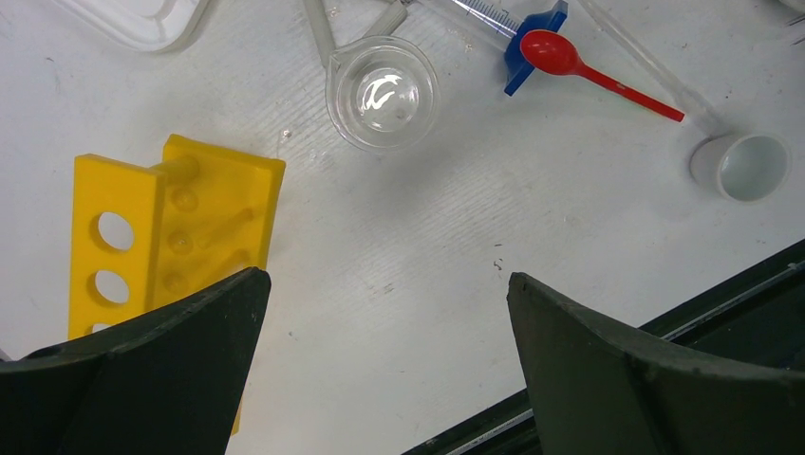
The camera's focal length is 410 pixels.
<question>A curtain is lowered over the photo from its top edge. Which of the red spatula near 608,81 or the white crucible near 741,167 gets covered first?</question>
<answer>the red spatula</answer>
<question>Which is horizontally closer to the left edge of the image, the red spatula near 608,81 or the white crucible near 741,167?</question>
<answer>the red spatula</answer>
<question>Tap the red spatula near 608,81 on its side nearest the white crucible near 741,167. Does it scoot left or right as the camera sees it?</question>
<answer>left</answer>
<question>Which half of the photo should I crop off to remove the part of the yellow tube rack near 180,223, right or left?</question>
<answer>left</answer>
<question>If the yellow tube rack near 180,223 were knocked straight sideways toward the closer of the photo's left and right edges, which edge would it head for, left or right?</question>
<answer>left</answer>
